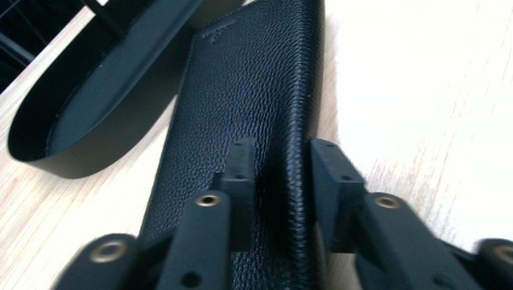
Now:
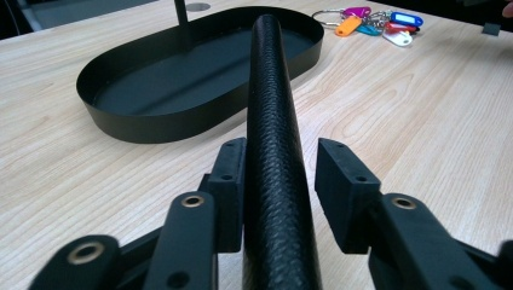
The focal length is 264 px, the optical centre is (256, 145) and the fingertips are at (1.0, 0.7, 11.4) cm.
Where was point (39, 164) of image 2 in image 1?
[11, 236]
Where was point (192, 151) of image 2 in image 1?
[139, 162]
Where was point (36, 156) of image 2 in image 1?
[9, 227]
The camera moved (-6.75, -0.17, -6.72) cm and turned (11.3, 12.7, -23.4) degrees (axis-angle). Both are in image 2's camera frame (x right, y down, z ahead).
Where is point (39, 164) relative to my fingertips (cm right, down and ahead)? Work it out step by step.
Same point in image 1: (11, 236)
Lens distortion: small
With the camera's turn undone = (11, 236) rotated by (-11.3, -12.7, 23.4) degrees = (-190, 171)
Shift in x = -190 - 39 = -229 px
Pixels from centre = -190 - 256 = -446 px
Depth = (focal length * move right - pixels from centre * move ahead) / shift = (264 * (-6.75) - (-446) * (-6.72)) / (-229) = (-1782 - 2997.12) / (-229) = -4779.12 / (-229) = 20.9 cm
Right of the camera: about -17.5 cm
Down from the camera: about 1.6 cm
From the fingertips = (right, down, depth) - fingertips = (-17.5, 1.6, 20.9) - (1.0, 0.7, 11.4) = (-18.5, 0.9, 9.5) cm
Between the fingers? no
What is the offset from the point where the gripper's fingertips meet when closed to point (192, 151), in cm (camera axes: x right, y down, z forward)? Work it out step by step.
Same point in image 1: (139, 162)
Lens distortion: small
With the camera's turn undone = (139, 162) rotated by (-11.3, -12.7, 23.4) degrees = (51, 151)
Shift in x = 51 - 192 = -141 px
Pixels from centre = 51 - 256 = -205 px
Depth = (focal length * move right - pixels from centre * move ahead) / shift = (264 * (-6.75) - (-205) * (-6.72)) / (-141) = (-1782 - 1377.6) / (-141) = -3159.6 / (-141) = 22.4 cm
Right of the camera = (x - centre x) * depth / focal length = (192 - 256) * 22.4 / 264 = -5.4 cm
Down from the camera = (y - centre y) * depth / focal length = (151 - 145) * 22.4 / 264 = 0.5 cm
From the fingertips = (right, down, depth) - fingertips = (-5.4, 0.5, 22.4) - (1.0, 0.7, 11.4) = (-6.4, -0.2, 11.0) cm
Between the fingers? no
